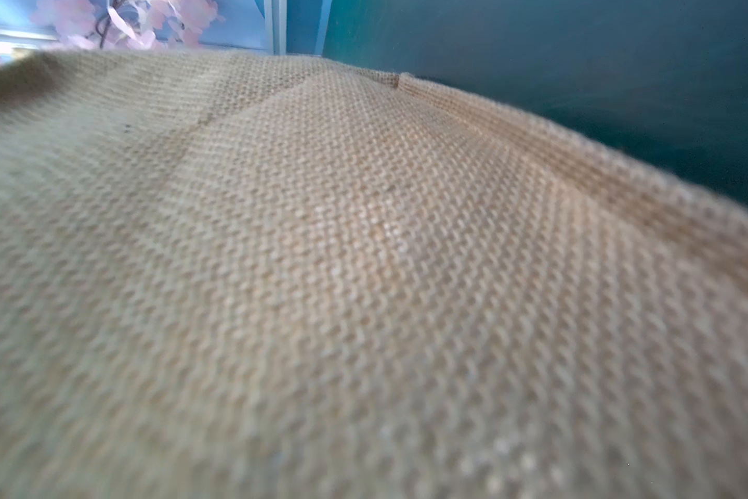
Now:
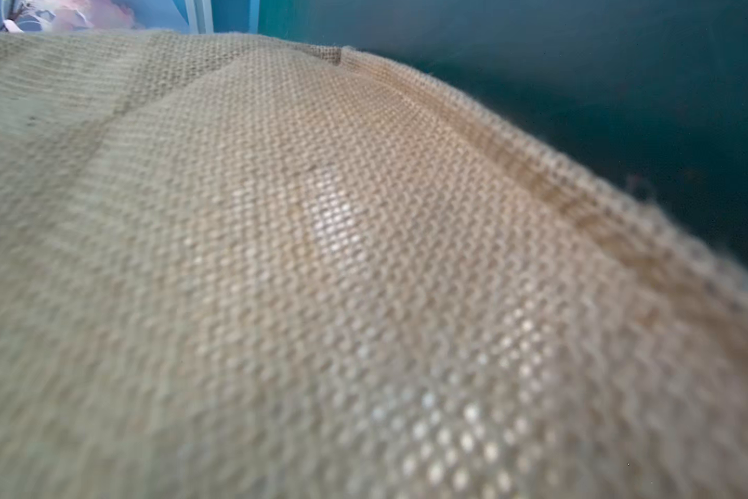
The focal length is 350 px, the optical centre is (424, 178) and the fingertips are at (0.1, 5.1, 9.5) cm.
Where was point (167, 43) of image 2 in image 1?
[245, 63]
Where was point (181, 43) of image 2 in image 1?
[258, 63]
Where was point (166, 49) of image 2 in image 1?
[244, 67]
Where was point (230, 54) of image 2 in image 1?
[301, 74]
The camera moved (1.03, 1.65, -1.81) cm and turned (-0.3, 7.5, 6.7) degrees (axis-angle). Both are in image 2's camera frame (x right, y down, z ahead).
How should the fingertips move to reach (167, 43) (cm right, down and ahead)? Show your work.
Same point in image 1: (245, 63)
Lens distortion: small
Without the rotation = (245, 63) rotated by (0.3, -7.5, -6.7) degrees = (168, 78)
Parallax in y = 78 - 43 = 35 px
Pixels from centre = 78 - 178 = -100 px
Depth = (focal length * move down - pixels from centre * move ahead) / parallax = (350 * 1.65 - (-100) * (-1.81)) / 35 = (577.5 - 181) / 35 = 396.5 / 35 = 11.3 cm
Right of the camera ≈ -8.3 cm
Down from the camera ≈ -4.1 cm
Offset = (right, down, depth) - fingertips = (-8.3, -4.1, 11.3) - (0.1, 5.1, 9.5) = (-8.4, -9.2, 1.8) cm
Between the fingers? no
